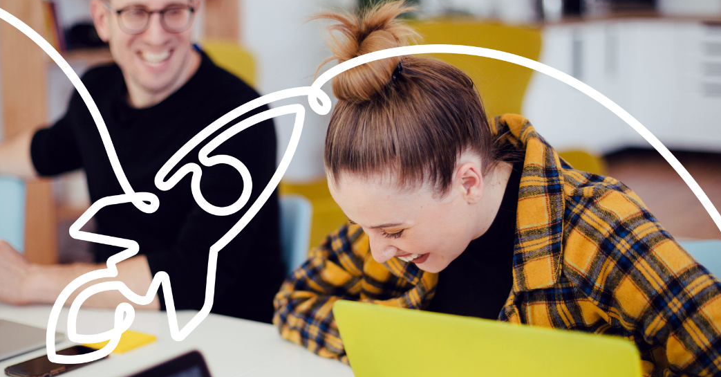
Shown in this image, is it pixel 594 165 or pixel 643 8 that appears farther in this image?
pixel 643 8

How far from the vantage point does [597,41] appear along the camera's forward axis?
19.3 ft

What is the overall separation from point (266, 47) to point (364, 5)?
343cm

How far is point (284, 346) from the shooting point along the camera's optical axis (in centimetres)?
122

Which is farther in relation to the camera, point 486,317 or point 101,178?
point 101,178

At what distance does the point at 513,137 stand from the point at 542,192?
0.44 feet

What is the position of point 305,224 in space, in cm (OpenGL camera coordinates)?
(-12, -8, -166)

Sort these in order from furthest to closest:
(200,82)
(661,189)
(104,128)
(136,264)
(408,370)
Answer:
(661,189), (200,82), (136,264), (104,128), (408,370)

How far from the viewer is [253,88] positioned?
5.73ft

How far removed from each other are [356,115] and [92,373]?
54cm

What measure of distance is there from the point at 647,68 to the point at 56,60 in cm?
595

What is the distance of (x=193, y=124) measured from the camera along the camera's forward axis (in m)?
1.67

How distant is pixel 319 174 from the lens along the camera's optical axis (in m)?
4.76

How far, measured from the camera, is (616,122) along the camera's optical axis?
20.7 ft

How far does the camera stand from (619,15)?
6.31m

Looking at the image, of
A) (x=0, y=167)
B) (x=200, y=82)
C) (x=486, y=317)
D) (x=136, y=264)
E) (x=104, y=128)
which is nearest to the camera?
(x=104, y=128)

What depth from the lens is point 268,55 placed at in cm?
440

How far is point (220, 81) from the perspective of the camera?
172 cm

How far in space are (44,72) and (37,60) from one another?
56 millimetres

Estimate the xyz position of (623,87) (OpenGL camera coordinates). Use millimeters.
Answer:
(2139, 820, -6167)

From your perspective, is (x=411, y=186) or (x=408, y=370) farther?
(x=411, y=186)

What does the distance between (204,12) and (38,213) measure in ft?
4.85

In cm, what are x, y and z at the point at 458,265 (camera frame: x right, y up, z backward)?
(15, -12, -118)
